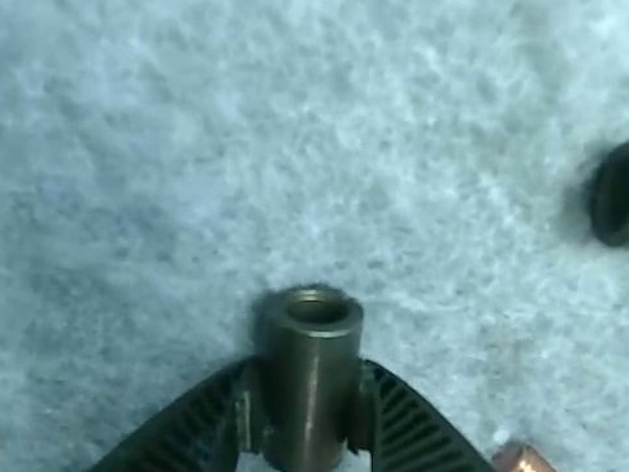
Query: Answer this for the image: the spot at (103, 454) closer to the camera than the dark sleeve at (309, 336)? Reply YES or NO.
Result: NO
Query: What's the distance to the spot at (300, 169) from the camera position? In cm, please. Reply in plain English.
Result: Seen from the camera, the spot at (300, 169) lies at a depth of 10.4 centimeters.
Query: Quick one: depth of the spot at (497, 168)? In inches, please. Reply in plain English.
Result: Seen from the camera, the spot at (497, 168) lies at a depth of 4.0 inches.
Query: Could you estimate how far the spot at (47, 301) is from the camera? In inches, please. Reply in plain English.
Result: The spot at (47, 301) appears at a camera distance of 4.5 inches.
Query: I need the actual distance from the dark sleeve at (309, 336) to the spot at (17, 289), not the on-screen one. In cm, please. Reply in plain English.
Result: Straight-line distance, the dark sleeve at (309, 336) to the spot at (17, 289): 6.0 centimeters.
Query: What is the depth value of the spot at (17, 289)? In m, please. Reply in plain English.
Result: The spot at (17, 289) sits 0.115 meters from the camera.
